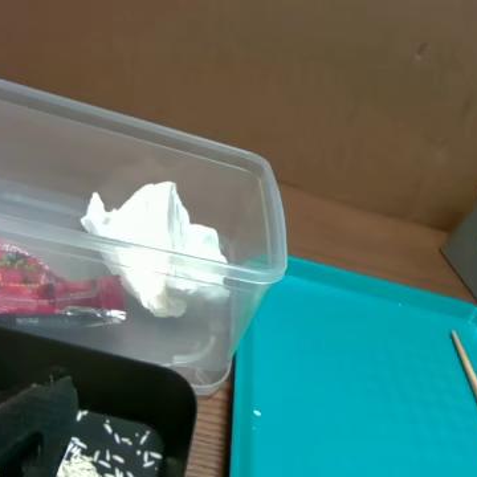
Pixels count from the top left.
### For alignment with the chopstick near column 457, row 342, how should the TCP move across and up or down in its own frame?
Right by 175 millimetres, then down by 211 millimetres.

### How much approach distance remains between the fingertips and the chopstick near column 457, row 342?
273 millimetres.

